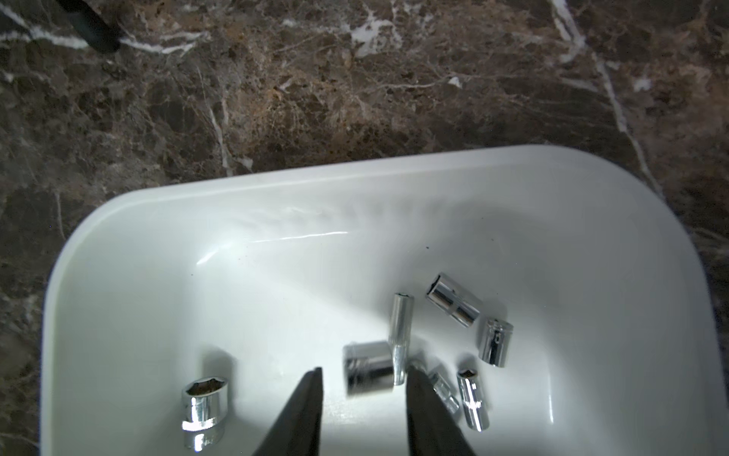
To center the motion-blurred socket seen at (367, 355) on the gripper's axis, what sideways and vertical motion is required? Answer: Right by 0.3 cm, then down by 3.9 cm.
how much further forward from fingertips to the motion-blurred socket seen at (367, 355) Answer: 4.2 cm.
